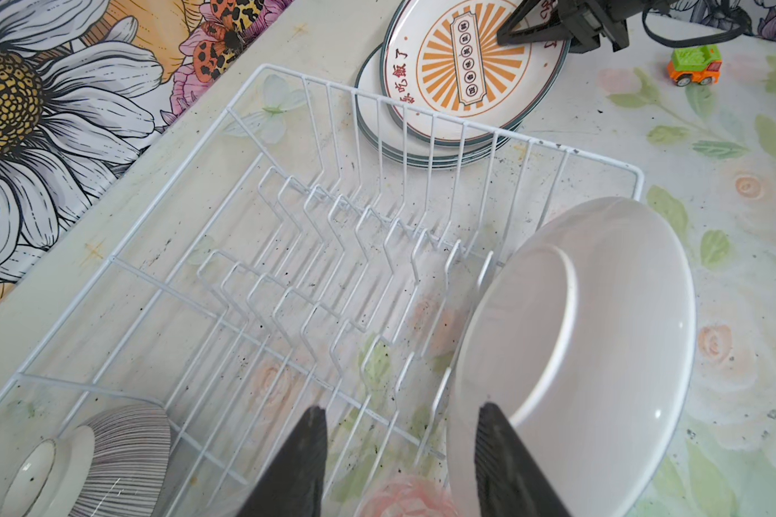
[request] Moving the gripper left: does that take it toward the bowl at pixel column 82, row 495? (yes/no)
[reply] Yes
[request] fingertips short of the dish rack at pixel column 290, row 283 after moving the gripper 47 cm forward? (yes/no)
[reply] No
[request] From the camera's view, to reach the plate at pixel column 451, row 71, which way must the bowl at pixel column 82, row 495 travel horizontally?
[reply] right
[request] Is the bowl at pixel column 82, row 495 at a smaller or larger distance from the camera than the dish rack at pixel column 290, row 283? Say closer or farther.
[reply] closer
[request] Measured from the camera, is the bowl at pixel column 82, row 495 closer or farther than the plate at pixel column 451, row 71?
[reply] closer
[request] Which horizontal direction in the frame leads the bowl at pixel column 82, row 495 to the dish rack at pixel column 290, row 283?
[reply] right
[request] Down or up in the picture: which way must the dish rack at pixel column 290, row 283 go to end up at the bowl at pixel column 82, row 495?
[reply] down
